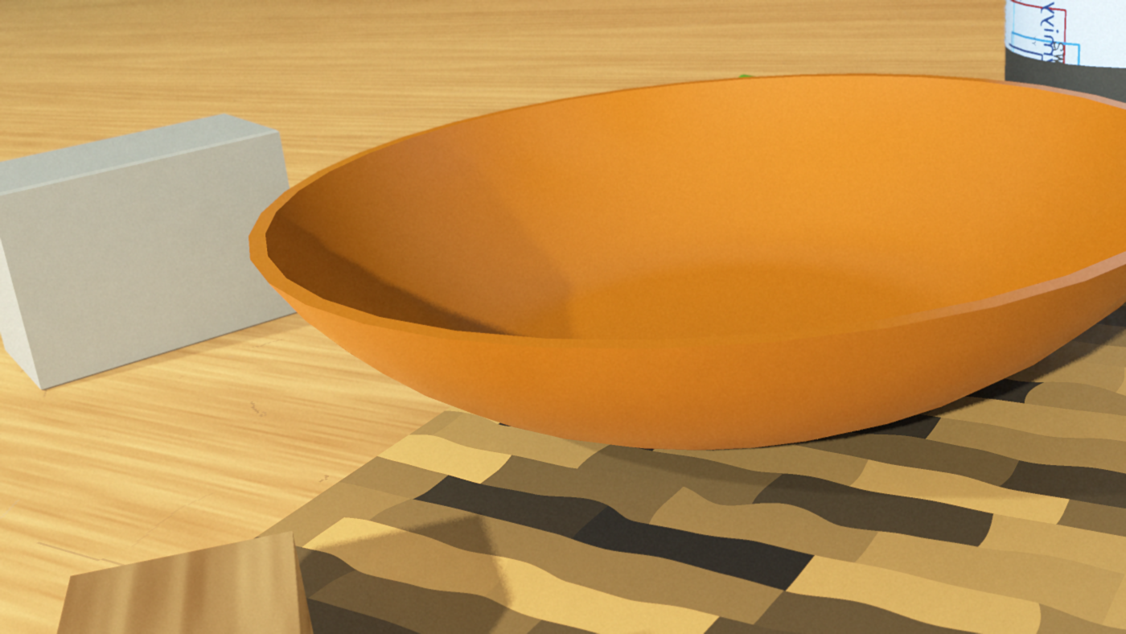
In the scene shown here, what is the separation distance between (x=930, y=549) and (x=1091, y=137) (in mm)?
116

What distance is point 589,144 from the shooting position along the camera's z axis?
1.041ft

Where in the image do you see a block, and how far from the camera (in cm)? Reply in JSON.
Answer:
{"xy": [135, 245], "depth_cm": 28.2}

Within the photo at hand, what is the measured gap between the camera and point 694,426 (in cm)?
18.6

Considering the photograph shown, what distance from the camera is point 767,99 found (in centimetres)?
31.8

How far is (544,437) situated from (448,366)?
5.0 centimetres

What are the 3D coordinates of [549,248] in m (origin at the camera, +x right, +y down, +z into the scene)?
(-0.003, -0.016, 0.299)

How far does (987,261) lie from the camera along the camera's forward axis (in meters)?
0.26

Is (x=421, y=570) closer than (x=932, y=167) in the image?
Yes

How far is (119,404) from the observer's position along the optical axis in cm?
26.8

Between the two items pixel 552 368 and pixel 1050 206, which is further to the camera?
pixel 1050 206

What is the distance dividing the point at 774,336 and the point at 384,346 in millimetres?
58

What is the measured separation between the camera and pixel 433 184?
0.973ft

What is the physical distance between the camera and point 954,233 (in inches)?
10.91

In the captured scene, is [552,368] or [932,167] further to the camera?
[932,167]

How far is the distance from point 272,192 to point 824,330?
0.17 metres

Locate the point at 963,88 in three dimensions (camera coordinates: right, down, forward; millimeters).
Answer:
(89, -51, 293)

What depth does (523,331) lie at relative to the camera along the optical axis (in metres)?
0.27
